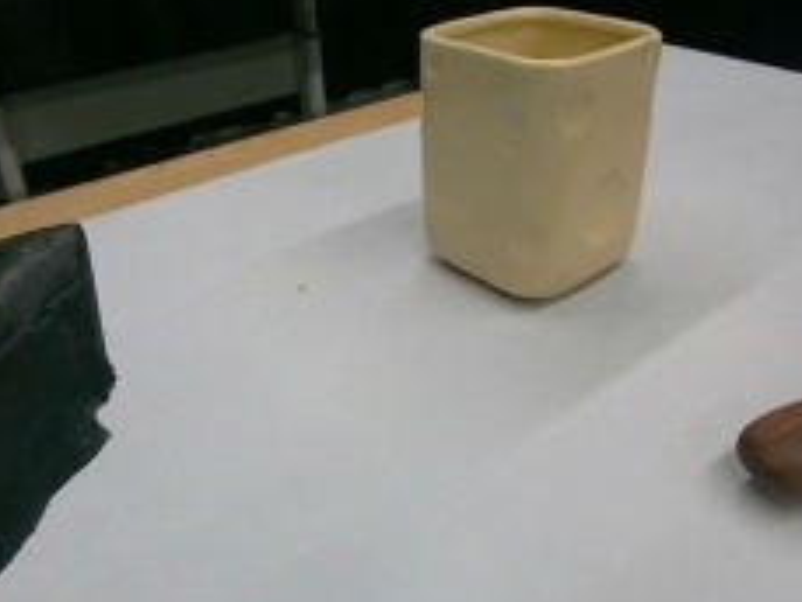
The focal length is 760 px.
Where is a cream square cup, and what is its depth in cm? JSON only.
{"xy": [534, 75], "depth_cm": 28.5}
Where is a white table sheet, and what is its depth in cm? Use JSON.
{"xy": [415, 498], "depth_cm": 24.8}
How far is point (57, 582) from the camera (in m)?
0.22
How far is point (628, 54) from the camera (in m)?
0.30
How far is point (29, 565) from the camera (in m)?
0.23
